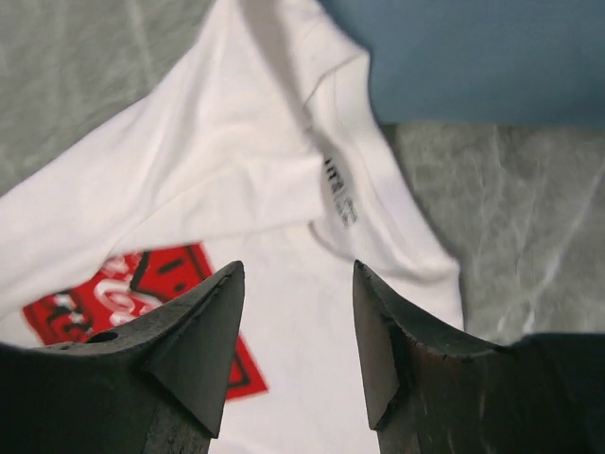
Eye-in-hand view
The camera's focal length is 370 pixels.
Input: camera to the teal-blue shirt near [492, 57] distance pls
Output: 17.1 centimetres
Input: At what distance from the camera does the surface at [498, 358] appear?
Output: 3.9 centimetres
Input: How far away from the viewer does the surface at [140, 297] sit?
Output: 33.3 centimetres
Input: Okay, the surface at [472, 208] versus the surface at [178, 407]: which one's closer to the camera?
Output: the surface at [178, 407]
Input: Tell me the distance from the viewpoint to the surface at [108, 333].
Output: 8.0 centimetres
